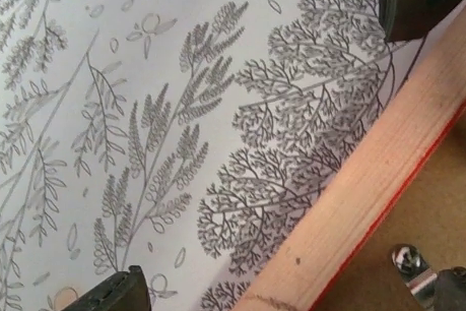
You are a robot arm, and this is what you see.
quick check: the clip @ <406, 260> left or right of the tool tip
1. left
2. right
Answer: 2.
